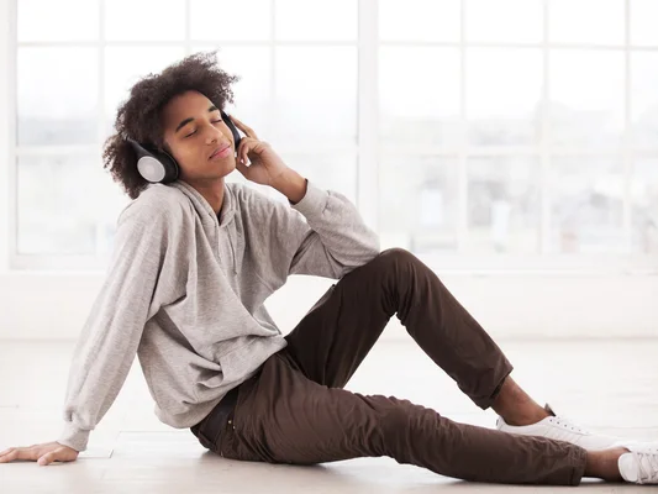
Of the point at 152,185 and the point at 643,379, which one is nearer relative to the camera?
the point at 152,185

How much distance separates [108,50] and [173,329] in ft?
9.72

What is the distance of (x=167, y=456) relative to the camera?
2.27 metres

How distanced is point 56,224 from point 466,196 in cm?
207

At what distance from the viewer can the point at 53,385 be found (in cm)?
333

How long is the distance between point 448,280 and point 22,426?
2442 mm

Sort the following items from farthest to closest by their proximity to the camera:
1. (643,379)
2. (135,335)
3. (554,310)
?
(554,310)
(643,379)
(135,335)

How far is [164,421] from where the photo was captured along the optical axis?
2155 millimetres

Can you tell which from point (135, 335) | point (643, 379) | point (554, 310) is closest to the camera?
point (135, 335)

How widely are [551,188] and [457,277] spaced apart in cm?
77

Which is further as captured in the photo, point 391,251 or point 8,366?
point 8,366

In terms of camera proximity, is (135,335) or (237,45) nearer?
(135,335)

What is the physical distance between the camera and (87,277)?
15.0 feet

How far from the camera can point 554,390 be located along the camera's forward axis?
3215mm

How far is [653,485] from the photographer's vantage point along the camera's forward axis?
1.96 meters

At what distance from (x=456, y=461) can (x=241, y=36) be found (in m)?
3.23

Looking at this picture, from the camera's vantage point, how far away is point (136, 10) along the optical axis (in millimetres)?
4750

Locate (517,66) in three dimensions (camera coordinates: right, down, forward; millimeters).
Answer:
(956, -915, 4899)

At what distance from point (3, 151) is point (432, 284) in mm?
3019

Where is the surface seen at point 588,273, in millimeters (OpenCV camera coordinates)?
(1263, 129, 4718)

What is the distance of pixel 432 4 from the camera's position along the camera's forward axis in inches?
191

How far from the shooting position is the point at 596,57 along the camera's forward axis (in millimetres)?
4918

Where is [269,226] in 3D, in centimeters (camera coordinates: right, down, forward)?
(-14, -5, 231)
